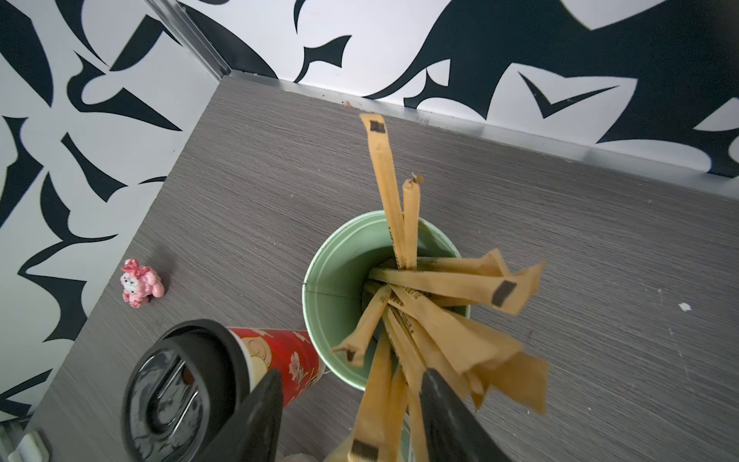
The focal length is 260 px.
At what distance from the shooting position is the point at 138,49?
1.451 feet

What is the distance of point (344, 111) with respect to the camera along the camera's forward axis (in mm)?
410

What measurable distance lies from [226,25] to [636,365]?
67.5cm

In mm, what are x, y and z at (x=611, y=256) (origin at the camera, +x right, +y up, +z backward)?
(261, -22, -264)

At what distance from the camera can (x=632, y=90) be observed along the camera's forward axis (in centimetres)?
24.1

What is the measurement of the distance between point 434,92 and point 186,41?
18.41 inches

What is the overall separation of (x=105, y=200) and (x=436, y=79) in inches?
23.47

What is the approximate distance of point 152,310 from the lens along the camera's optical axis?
414 mm

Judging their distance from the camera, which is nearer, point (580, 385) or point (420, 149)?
point (580, 385)

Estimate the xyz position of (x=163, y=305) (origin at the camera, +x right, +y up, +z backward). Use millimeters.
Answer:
(-304, -108, -409)

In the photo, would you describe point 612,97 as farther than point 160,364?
Yes

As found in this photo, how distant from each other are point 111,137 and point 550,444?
72.8 cm

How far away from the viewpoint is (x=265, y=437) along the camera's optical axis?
76 mm

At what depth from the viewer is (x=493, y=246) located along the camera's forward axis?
299 millimetres

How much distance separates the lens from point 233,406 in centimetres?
15.3

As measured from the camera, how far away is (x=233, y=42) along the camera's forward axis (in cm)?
46.7
